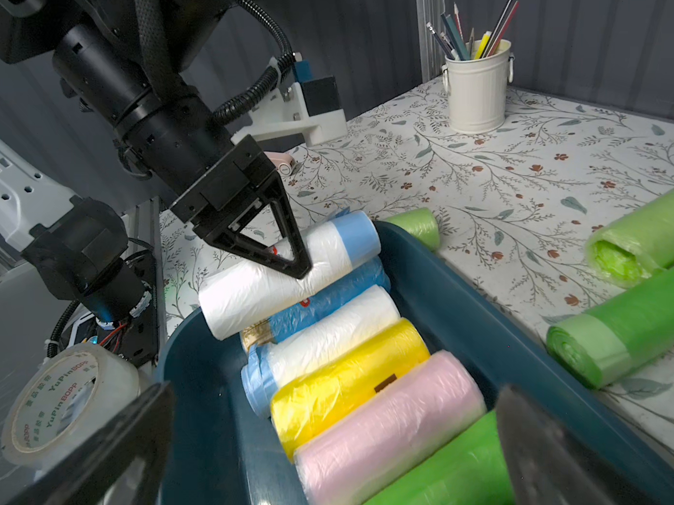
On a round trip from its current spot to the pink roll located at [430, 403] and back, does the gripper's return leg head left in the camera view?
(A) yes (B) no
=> A
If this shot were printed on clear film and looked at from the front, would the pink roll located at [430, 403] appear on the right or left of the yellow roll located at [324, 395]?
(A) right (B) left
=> A
